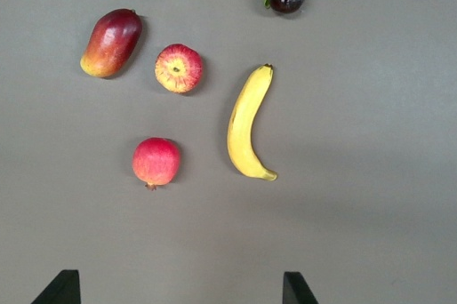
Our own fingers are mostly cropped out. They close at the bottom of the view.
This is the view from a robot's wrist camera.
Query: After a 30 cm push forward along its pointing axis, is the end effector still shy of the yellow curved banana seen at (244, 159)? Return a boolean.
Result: True
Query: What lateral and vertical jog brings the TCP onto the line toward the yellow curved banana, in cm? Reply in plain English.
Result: That's 7.9 cm to the right and 2.6 cm up.
